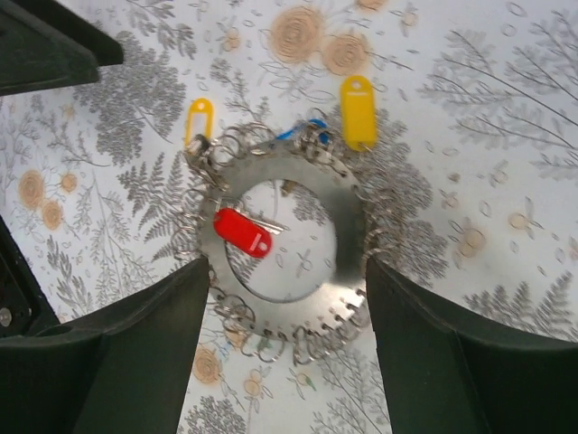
Estimate the distance between the camera and the yellow key at (358, 111). Round it. Tell me briefly. -> Estimated at 22 centimeters.
Could you estimate how far the spot at (32, 270) is from the camera? Round it. Tell me briefly. -> The camera is 36 centimeters from the spot at (32, 270).
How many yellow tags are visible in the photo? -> Two yellow tags
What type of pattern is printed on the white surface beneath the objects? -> Floral
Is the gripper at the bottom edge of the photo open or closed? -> The gripper is open.
Estimate how far from the lens the red key at (242, 232) is. Round it. Tell me briefly. -> I'd say 26 centimeters.
